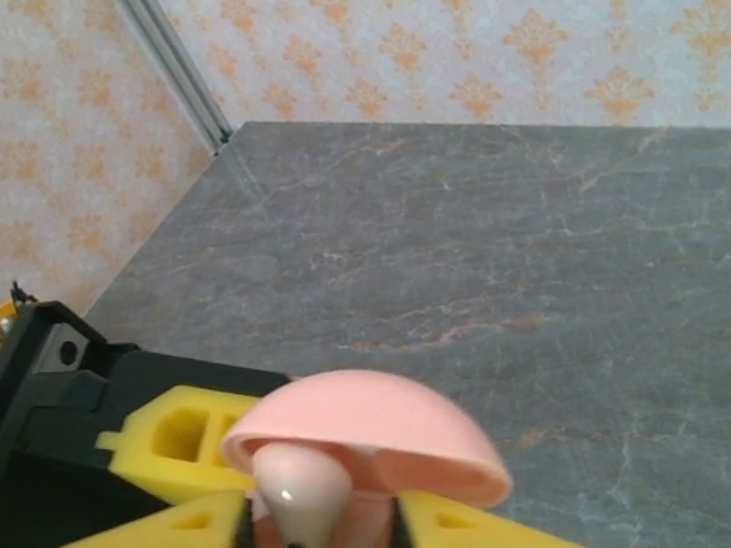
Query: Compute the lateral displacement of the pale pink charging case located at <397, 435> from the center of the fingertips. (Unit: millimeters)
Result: 11mm to the right
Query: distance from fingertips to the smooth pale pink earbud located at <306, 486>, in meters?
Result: 0.008m
